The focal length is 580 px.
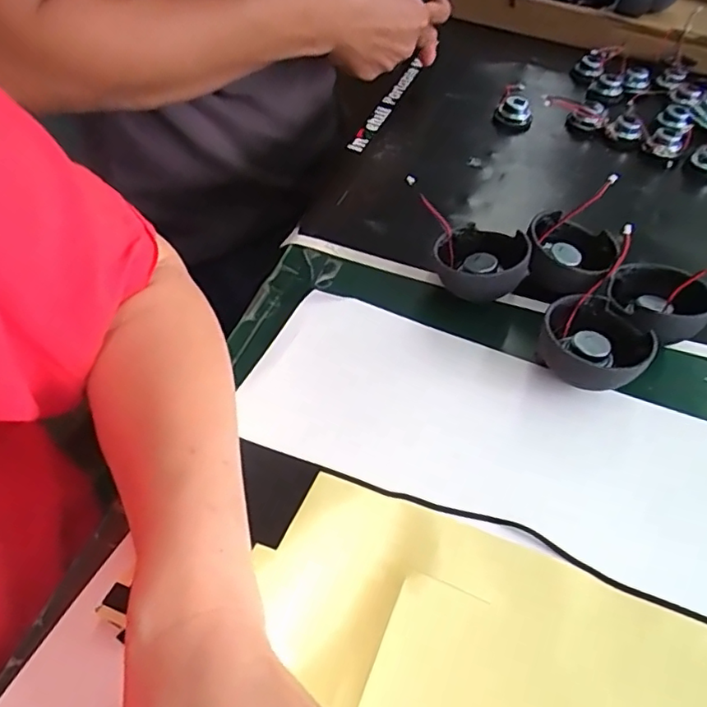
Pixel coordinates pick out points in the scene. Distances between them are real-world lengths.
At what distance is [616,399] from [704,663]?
146 millimetres

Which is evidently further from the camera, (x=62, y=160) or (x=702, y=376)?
(x=702, y=376)

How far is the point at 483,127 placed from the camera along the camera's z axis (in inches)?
22.41

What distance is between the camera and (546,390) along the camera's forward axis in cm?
36.1

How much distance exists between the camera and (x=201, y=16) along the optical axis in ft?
1.433

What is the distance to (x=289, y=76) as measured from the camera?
0.609 meters

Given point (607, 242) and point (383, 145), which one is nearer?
point (607, 242)

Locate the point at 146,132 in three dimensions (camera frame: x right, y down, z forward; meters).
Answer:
(-0.204, -0.218, 0.572)

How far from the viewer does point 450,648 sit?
0.820 ft

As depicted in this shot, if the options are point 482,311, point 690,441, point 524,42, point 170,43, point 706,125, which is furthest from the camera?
point 524,42

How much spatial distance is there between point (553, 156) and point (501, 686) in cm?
46.3

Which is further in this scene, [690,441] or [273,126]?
[273,126]

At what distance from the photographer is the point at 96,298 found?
0.898ft

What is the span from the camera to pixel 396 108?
1.889 ft

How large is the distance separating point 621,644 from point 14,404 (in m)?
0.287

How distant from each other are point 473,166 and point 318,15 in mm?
181

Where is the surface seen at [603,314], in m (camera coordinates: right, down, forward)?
(0.154, -0.024, 0.356)

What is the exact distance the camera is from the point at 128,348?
0.918ft

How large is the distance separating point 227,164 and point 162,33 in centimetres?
16.7

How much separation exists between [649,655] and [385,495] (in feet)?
0.439

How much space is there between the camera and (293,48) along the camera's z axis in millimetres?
482

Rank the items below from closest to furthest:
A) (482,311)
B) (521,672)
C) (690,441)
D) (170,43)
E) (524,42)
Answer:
1. (521,672)
2. (690,441)
3. (482,311)
4. (170,43)
5. (524,42)

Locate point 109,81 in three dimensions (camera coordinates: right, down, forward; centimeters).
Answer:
(-18.6, -20.8, 44.3)
